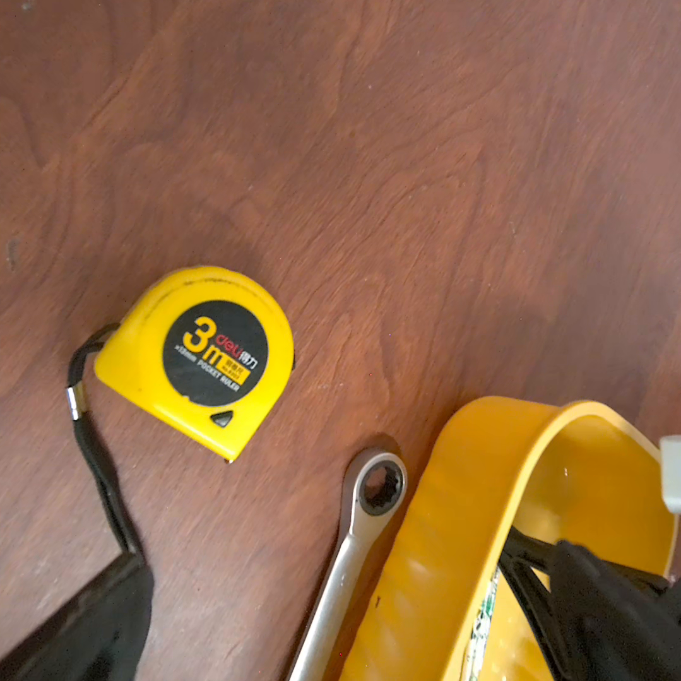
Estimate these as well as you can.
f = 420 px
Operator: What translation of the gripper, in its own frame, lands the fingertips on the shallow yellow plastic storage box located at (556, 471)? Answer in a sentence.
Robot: The hand-frame displacement from the fingertips to the shallow yellow plastic storage box located at (556, 471) is 5.1 in right, 4.8 in down and 5.5 in forward.
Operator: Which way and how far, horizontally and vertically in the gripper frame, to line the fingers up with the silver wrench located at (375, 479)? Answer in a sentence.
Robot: The alignment correction needed for the silver wrench located at (375, 479) in gripper coordinates is 0.3 in right and 3.1 in down.
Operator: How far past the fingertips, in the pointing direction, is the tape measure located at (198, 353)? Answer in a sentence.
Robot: The forward distance from the fingertips along the gripper's pointing direction to the tape measure located at (198, 353) is 2.3 in.
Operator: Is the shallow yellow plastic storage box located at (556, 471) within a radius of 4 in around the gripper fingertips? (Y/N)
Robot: N.
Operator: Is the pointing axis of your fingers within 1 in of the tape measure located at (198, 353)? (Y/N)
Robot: N.
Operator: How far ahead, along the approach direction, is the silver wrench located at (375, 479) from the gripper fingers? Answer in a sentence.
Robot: Along where the gripper points, the separation between its tips and the silver wrench located at (375, 479) is 3.7 in.
